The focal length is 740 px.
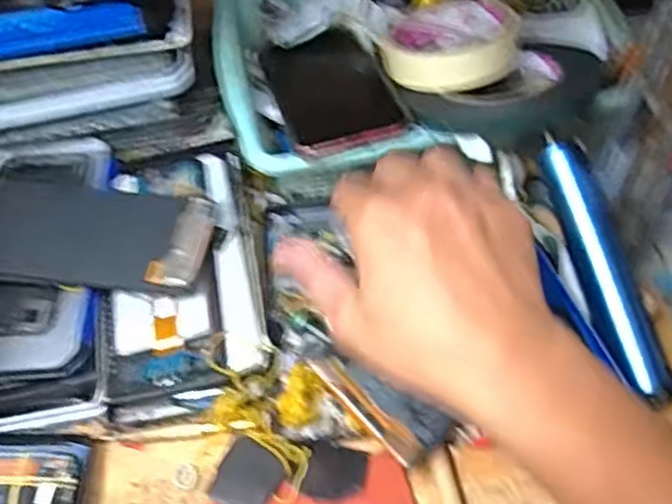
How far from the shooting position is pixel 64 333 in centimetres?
43.7

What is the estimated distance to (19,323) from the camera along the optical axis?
44.6 cm

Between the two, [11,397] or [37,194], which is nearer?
[11,397]

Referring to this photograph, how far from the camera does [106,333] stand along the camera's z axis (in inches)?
17.57

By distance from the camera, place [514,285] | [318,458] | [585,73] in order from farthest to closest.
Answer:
[585,73] > [318,458] > [514,285]

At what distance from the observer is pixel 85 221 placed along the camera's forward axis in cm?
47.8

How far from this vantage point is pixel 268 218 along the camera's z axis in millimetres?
510

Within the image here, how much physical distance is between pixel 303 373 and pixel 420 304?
14.9 centimetres

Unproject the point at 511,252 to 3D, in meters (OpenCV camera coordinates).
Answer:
(0.077, 0.000, 0.324)

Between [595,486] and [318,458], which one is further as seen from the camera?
[318,458]

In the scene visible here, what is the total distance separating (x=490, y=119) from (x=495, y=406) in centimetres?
22.4

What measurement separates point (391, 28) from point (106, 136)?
0.216 m

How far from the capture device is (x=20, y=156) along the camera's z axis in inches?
20.44

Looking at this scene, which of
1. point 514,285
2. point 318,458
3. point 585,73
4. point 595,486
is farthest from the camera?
point 585,73

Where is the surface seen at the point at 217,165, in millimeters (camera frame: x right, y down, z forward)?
(-80, -58, 505)

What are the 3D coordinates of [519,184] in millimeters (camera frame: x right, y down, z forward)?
(122, -44, 491)

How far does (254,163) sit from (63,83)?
14.4 cm

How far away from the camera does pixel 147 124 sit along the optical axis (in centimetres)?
53.1

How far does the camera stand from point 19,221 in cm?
48.1

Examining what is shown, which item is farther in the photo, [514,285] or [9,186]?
[9,186]

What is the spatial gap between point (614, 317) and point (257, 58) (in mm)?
310

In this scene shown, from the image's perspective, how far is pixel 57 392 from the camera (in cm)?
44.0

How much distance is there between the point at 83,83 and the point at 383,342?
298 millimetres
